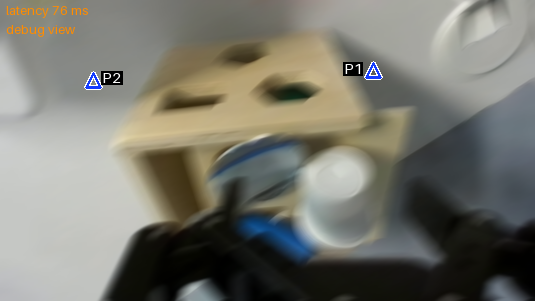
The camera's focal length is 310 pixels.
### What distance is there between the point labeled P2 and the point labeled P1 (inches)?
Looks like 10.8 in.

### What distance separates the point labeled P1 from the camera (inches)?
Around 12.1 in.

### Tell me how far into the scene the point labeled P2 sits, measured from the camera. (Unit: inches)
It's 11.7 in away.

